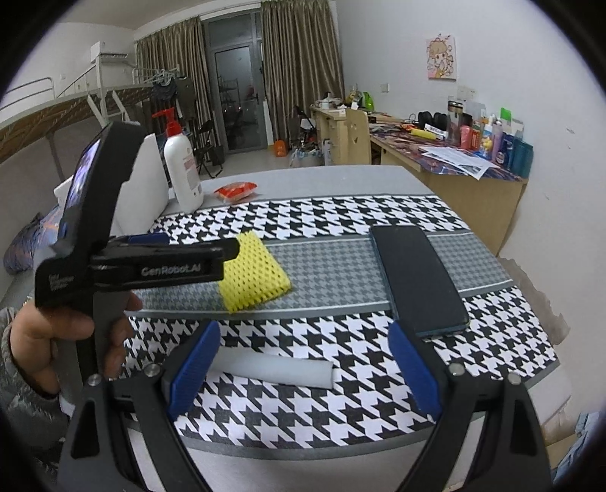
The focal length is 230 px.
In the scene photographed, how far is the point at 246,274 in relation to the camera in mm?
238

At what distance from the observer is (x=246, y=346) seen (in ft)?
0.612

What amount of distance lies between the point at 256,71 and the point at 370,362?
161.44 inches

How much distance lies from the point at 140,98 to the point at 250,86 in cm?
178.8

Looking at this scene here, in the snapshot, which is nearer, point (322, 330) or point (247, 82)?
point (322, 330)

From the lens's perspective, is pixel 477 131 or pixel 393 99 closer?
pixel 477 131

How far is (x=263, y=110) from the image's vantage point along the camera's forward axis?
10.554ft

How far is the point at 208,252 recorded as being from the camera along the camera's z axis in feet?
0.421

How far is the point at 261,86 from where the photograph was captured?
295.0 cm

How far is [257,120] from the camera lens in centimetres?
333.5

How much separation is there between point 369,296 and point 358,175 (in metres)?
0.329

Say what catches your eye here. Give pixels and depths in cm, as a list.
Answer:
- white foam tube (277, 369): 16.0 cm
- tabletop (341, 182): 44.2 cm

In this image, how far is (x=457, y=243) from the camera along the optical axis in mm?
275

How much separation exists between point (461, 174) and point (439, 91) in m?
0.959

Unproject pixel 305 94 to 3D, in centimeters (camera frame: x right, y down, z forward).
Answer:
(3.8, -254.9, 296.1)

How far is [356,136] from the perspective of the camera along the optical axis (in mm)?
1010

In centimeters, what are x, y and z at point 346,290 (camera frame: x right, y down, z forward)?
(4.3, 3.3, 22.9)
